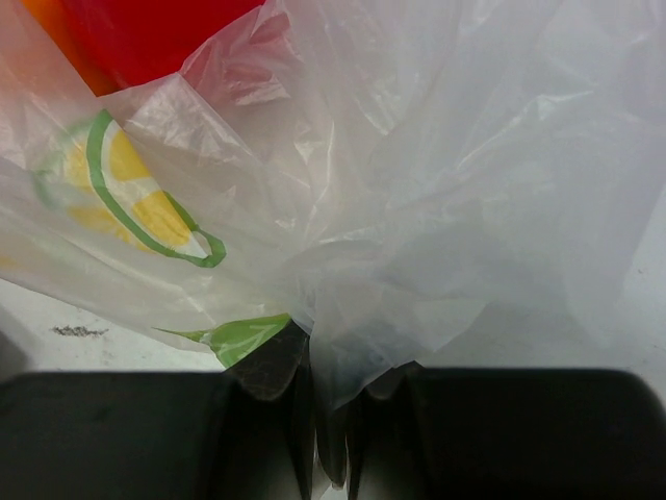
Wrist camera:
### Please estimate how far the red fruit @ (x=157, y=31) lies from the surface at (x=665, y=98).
19.1 cm

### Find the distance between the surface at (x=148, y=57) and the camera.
16.3 cm

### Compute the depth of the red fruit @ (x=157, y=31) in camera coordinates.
16.0 cm

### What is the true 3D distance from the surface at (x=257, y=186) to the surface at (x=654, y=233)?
14.5 cm

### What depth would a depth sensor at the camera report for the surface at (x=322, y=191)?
16.0 cm

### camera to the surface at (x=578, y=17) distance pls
15.2 cm

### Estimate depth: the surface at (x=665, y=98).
14.5 cm

